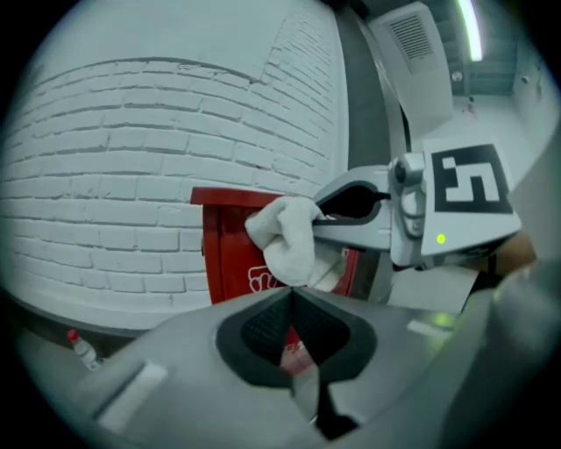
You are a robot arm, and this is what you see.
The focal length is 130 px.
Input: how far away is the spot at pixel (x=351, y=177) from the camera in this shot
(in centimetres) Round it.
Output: 14 centimetres
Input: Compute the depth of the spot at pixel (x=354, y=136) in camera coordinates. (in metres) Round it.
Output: 0.53 metres
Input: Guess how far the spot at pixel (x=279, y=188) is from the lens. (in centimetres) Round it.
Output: 44 centimetres
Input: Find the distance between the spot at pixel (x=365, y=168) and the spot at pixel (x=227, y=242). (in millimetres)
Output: 185 millimetres
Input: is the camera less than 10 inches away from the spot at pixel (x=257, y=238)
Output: yes
